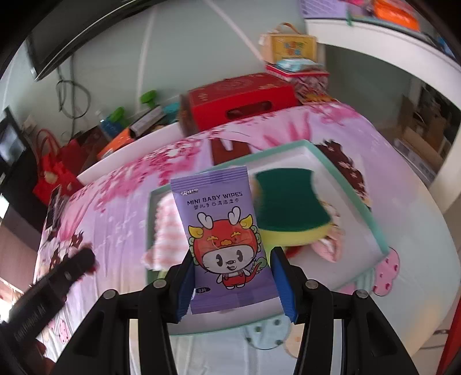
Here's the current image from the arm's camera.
How far do you reckon the sponge at (292, 216) is from the red box at (226, 100)?
1: 432mm 2: 615mm 3: 876mm
1
Which one is less deep in the scene, the red box at (226, 100) or the sponge at (292, 216)?
1: the sponge 2: the red box
1
I'd like the distance from the camera to the purple baby wipes pack at (213, 202).
1: 121mm 2: 237mm
1
Planning a pinch grasp on the purple baby wipes pack at (213, 202): how wide is it?
1: 18mm 2: 45mm 3: 11mm 4: 29mm
2
